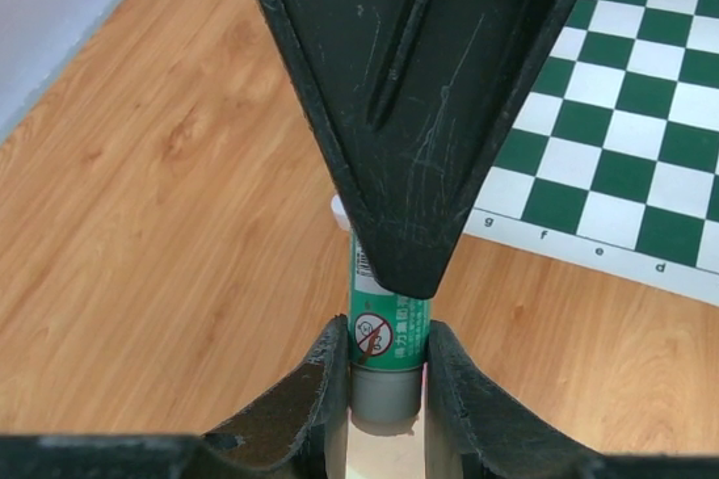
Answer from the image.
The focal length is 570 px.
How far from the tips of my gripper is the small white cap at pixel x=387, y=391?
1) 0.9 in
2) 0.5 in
1
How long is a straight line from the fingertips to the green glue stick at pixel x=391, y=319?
1.0 in.
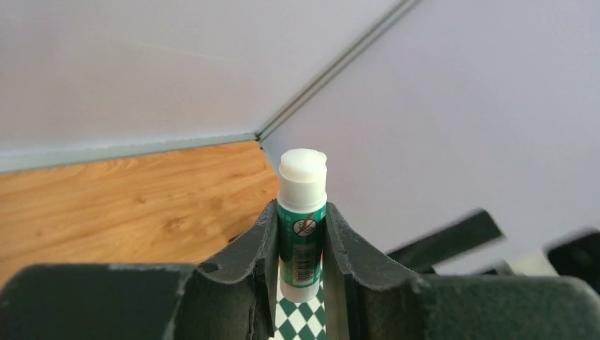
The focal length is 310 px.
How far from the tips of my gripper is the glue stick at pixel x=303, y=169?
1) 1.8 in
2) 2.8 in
1
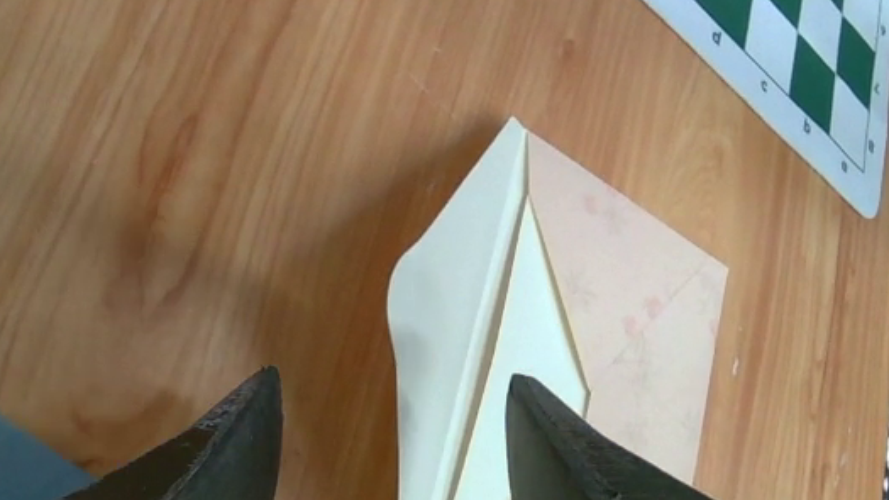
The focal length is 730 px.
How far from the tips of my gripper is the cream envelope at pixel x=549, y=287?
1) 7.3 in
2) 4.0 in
2
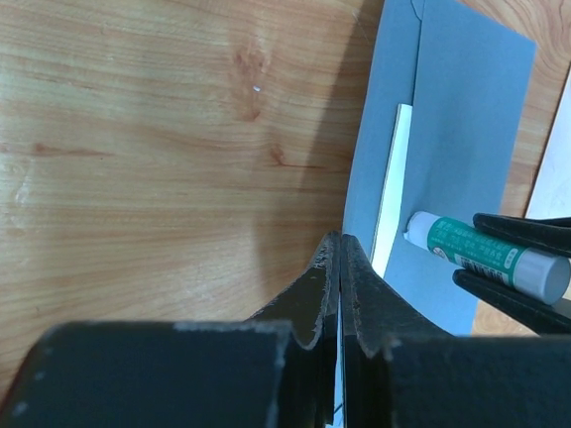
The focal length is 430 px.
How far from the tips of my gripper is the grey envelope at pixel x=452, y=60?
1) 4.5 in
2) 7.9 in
1
